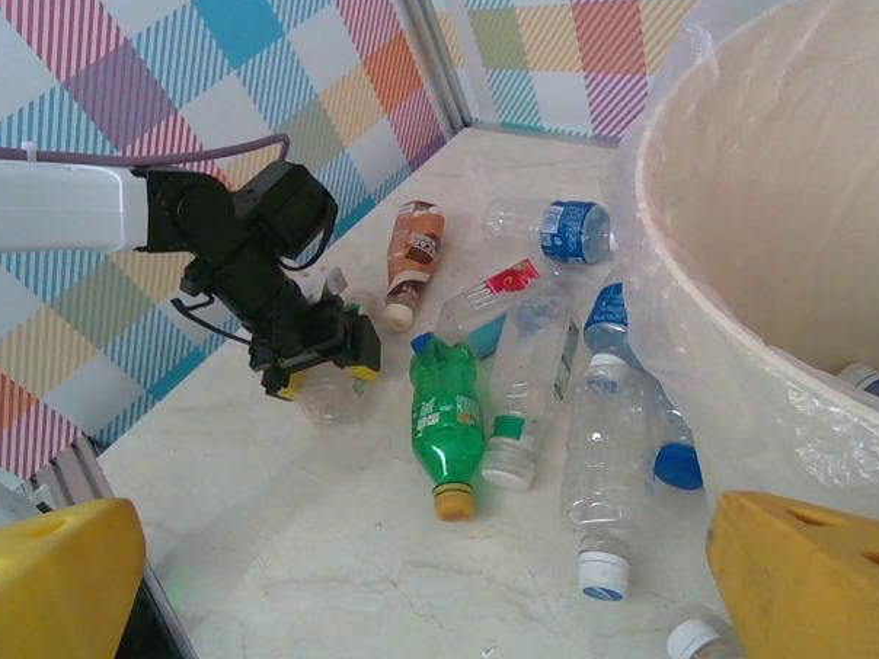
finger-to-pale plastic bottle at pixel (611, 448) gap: 34.4 centimeters
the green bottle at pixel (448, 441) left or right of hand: right
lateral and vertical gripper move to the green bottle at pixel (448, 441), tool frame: 2.4 centimeters right; 22.2 centimeters down
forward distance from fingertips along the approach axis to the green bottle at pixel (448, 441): 29.7 centimeters
